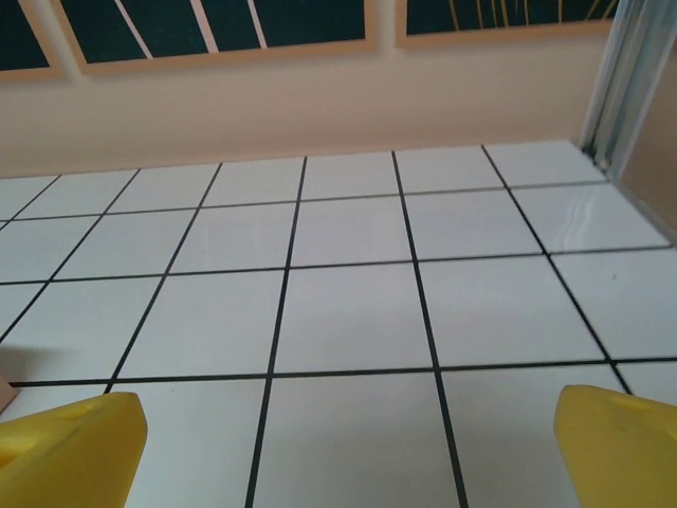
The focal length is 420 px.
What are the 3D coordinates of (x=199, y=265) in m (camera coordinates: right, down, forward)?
(-0.114, 0.005, 0.343)

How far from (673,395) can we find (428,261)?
165mm

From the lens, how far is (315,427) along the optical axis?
22.5 cm

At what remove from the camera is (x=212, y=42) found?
1.454ft

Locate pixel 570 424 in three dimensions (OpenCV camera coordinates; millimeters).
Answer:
(49, 35, 87)

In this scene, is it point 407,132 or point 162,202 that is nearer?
point 162,202

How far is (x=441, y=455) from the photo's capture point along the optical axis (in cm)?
20.7

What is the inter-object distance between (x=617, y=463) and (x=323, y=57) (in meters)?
0.46

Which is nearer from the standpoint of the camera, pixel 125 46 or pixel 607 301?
pixel 607 301

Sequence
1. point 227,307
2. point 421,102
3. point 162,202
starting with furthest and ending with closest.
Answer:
point 421,102 → point 162,202 → point 227,307

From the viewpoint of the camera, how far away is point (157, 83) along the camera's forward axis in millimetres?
467

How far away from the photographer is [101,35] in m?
0.44

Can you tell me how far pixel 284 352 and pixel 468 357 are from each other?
4.47 inches

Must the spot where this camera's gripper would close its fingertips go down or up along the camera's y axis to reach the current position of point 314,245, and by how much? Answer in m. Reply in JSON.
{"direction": "up", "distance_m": 0.046}

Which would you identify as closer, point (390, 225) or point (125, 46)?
point (390, 225)

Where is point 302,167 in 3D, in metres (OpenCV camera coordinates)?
(-0.040, -0.101, 0.464)

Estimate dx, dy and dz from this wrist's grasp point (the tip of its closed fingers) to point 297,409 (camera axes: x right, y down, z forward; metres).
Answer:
(-0.025, 0.050, 0.141)

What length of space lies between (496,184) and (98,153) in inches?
18.49

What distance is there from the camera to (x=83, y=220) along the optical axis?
41.5 cm

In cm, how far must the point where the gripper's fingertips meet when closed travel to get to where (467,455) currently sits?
14.4

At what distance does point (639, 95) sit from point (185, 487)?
0.52 meters

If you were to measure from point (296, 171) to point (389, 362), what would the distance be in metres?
0.27

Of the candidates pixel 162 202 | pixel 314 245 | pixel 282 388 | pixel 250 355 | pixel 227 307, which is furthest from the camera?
pixel 162 202

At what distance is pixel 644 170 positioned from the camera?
16.05 inches

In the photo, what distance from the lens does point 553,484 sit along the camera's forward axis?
0.19m

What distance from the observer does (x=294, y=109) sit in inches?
18.91

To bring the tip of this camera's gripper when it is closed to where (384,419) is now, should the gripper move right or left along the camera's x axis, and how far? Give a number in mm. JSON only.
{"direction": "right", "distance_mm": 23}
